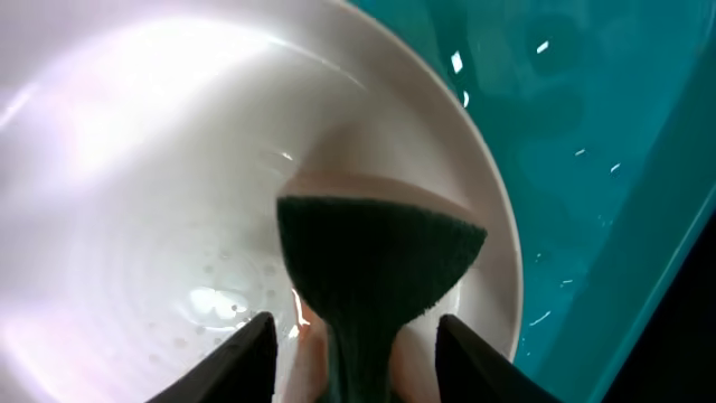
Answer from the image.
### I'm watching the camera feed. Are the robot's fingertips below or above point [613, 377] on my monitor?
above

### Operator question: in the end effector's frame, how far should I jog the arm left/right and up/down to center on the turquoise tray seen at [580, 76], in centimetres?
6.8 to the right, then 6.0 up

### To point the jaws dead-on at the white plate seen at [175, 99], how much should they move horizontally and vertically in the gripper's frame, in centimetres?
5.4 to the left, then 5.4 up

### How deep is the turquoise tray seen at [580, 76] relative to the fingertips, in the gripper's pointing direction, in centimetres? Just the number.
4.3

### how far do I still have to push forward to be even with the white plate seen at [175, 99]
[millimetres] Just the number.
39

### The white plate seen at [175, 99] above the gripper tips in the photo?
yes

